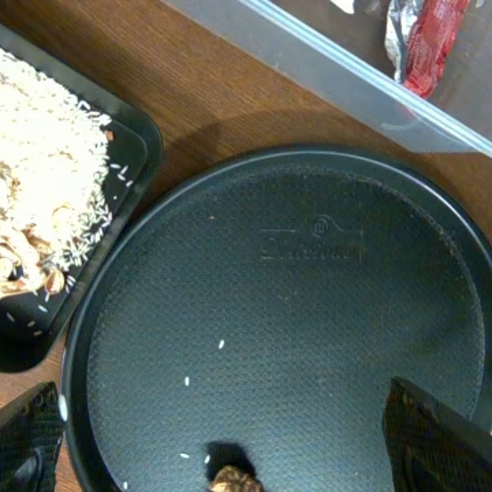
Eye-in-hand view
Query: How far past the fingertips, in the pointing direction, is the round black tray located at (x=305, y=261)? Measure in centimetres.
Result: 23.3
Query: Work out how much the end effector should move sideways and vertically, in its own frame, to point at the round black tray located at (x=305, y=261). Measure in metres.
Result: right by 0.061; down by 0.089
